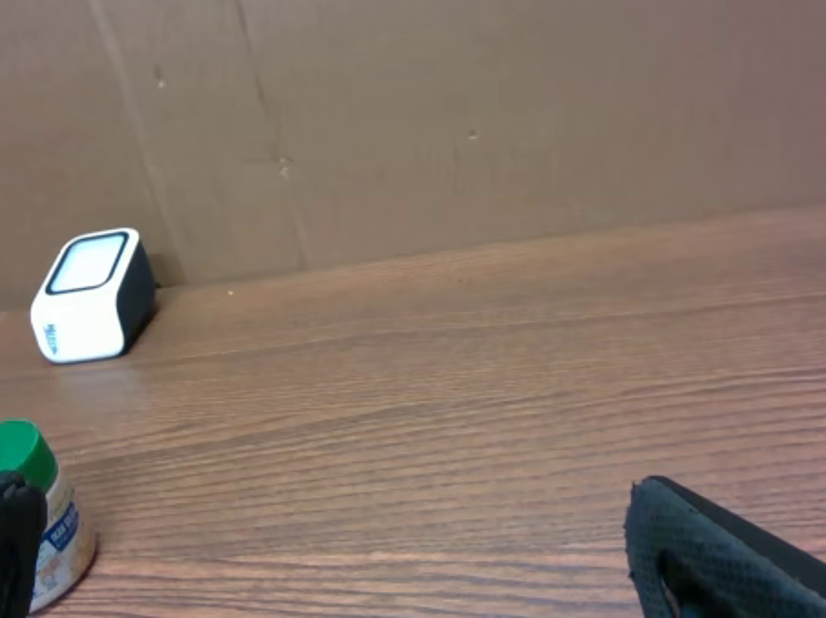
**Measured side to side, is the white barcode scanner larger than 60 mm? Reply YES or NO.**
YES

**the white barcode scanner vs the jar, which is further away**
the white barcode scanner

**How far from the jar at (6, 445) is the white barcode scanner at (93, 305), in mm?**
approximately 247 mm

